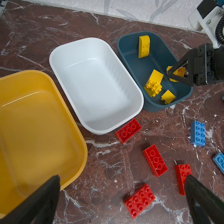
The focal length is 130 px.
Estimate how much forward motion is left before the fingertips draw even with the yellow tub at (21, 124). The yellow tub at (21, 124) is 190 millimetres ahead.
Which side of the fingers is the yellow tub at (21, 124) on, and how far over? Should be 231 millimetres to the left.
